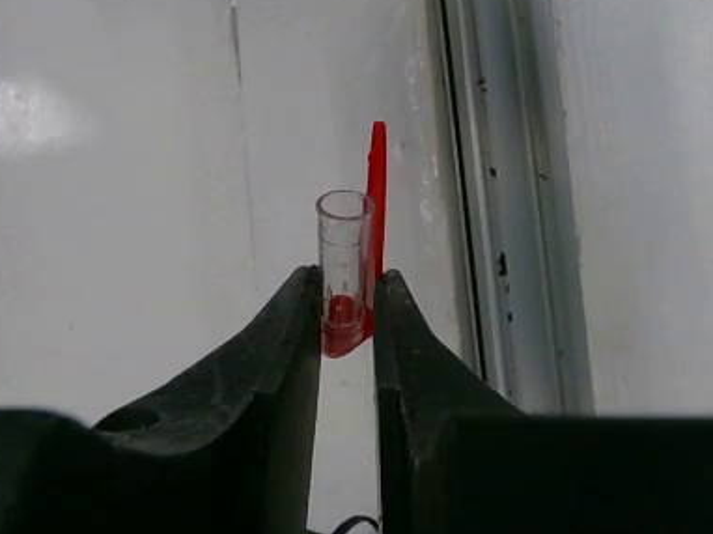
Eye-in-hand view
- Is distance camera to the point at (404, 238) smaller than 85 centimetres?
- Yes.
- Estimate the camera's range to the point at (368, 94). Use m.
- 0.404 metres or so.
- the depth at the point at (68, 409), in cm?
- Its depth is about 62.1 centimetres.
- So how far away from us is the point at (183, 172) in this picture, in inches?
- I'd say 20.2 inches.
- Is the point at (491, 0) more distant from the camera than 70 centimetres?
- No.
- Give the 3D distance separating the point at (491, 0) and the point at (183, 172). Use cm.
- The distance is about 25.3 centimetres.
